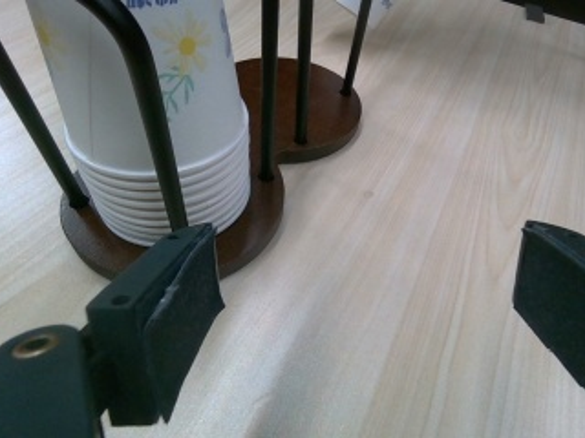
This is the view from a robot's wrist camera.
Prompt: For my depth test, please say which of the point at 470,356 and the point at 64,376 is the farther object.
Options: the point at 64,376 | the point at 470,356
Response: the point at 470,356

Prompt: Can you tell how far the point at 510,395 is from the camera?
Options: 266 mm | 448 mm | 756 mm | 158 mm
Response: 158 mm

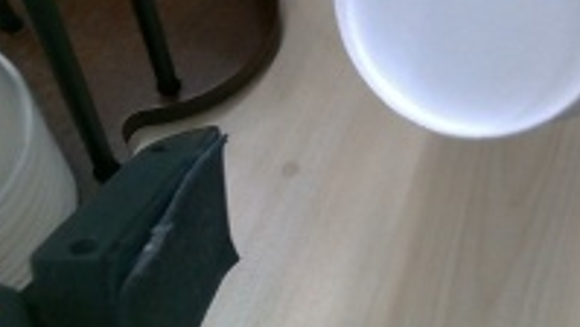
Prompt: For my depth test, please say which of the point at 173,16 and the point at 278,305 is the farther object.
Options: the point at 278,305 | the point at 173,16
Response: the point at 173,16

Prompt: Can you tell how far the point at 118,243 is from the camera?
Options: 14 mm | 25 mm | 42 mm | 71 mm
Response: 71 mm

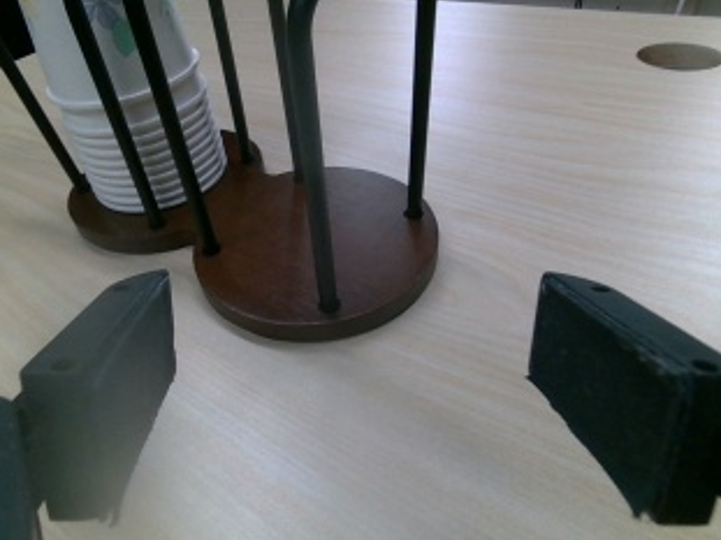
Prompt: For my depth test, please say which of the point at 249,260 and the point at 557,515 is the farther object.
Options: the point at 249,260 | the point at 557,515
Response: the point at 249,260

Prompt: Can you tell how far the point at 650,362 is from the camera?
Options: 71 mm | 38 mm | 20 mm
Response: 71 mm

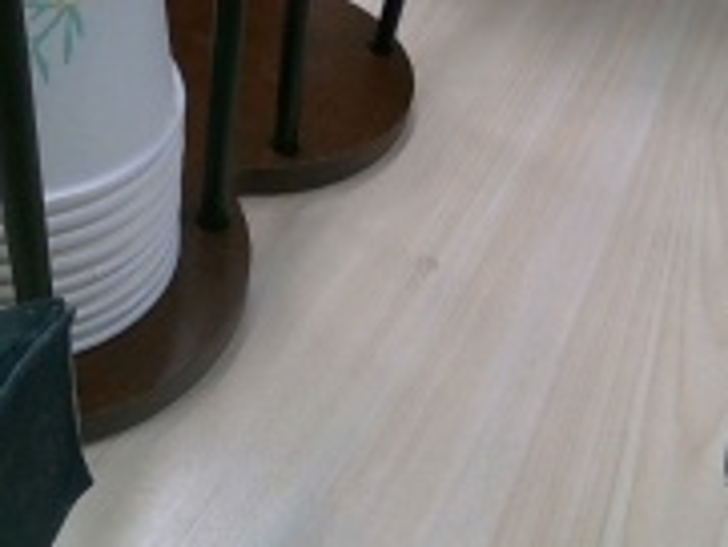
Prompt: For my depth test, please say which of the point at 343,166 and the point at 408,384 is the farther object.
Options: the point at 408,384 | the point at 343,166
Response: the point at 343,166

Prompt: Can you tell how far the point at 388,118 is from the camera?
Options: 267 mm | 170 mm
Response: 267 mm

